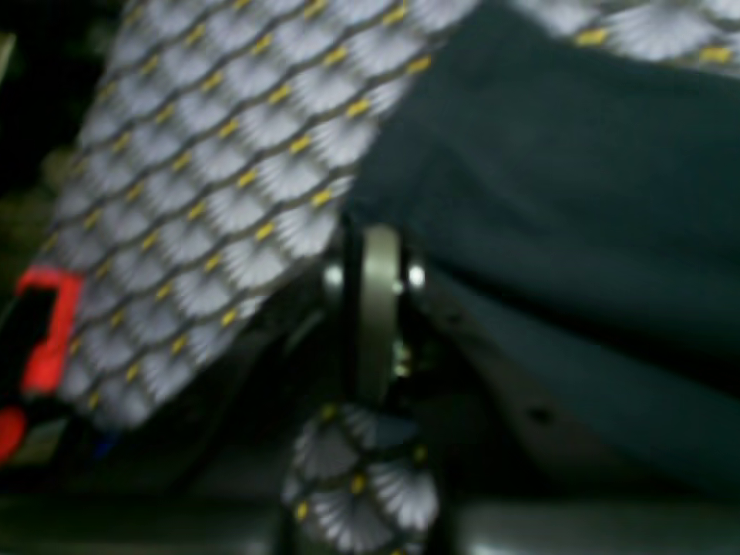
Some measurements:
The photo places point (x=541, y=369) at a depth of 0.141 m.
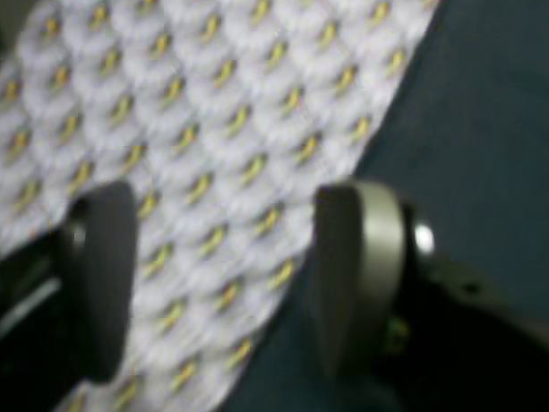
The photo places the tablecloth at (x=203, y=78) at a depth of 0.257 m.
